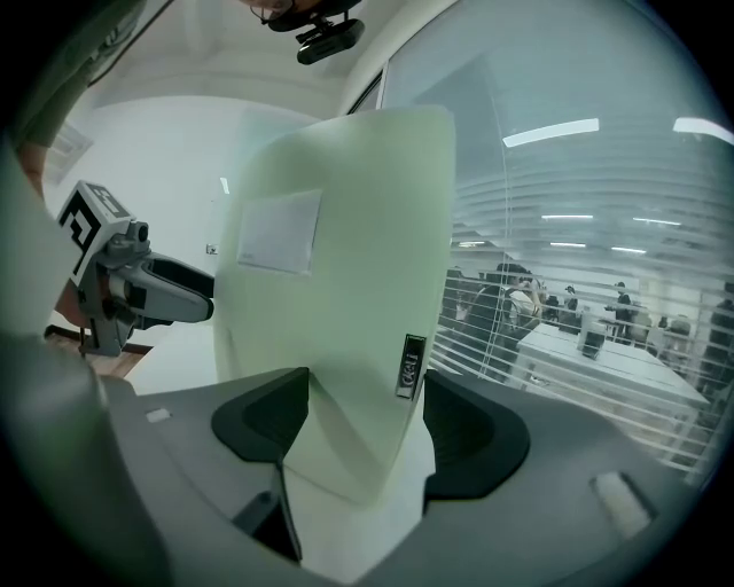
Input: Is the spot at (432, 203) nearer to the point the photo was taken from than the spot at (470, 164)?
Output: Yes.
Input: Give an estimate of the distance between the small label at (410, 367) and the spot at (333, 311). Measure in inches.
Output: 2.0
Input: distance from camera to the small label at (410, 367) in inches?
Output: 3.2
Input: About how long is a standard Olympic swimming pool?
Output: An Olympic swimming pool is 50 metres long.
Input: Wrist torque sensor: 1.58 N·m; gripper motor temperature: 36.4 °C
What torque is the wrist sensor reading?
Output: The wrist torque sensor reads 1.58 N·m.
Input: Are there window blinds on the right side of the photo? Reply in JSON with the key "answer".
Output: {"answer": "yes"}
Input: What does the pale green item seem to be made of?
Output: Smooth plastic
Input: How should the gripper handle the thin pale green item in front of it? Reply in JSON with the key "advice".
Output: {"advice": "Grip it gently but firmly and move it slowly so it does not bend or slip."}
